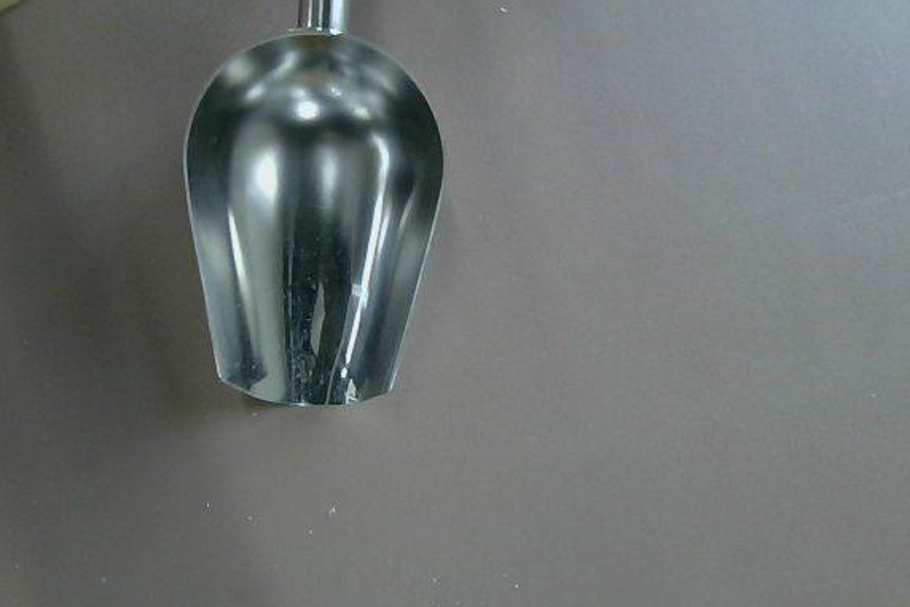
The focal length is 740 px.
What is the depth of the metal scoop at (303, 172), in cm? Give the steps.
Physical size ≈ 9.5 cm
Opposite edges: (185, 172), (440, 172)
Size in pixels = 440 - 185 = 255 px
Distance = focal length · physical size / size in pixels = 740 · 9.5 / 255 = 27.6 cm
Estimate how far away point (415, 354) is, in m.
0.321
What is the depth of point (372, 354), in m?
0.297
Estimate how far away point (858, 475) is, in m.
0.337
